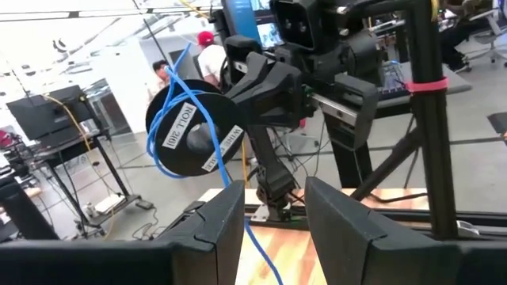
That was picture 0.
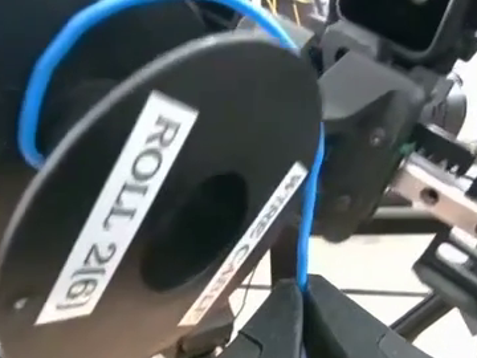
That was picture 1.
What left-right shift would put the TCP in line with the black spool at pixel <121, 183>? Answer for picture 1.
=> It's 2.9cm left.
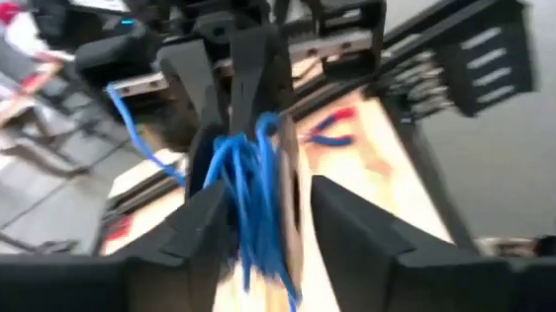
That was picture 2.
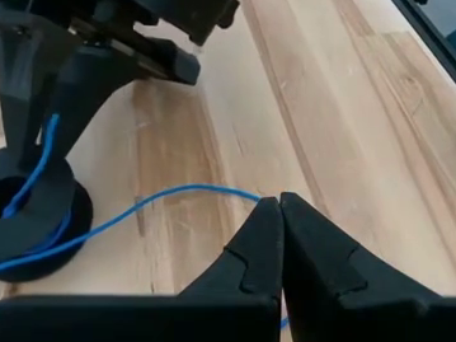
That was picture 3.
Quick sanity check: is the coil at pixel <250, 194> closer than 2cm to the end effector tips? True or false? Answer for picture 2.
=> True.
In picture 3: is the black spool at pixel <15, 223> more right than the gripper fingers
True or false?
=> False.
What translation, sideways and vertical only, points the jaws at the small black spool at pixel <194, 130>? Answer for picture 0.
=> Move the gripper 5.3cm left and 0.3cm up.
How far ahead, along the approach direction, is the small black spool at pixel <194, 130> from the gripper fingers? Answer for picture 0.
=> 7.7cm along the approach axis.
